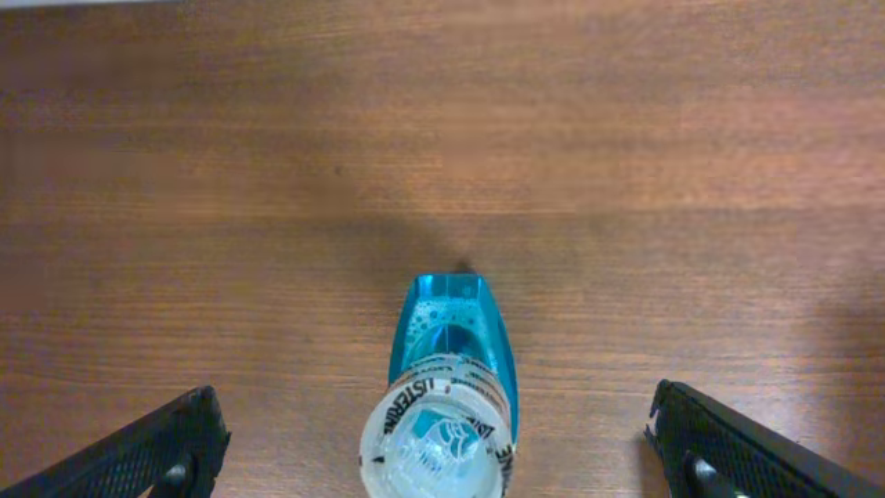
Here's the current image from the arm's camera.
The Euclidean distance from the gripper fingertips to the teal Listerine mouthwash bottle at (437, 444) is 7 millimetres.
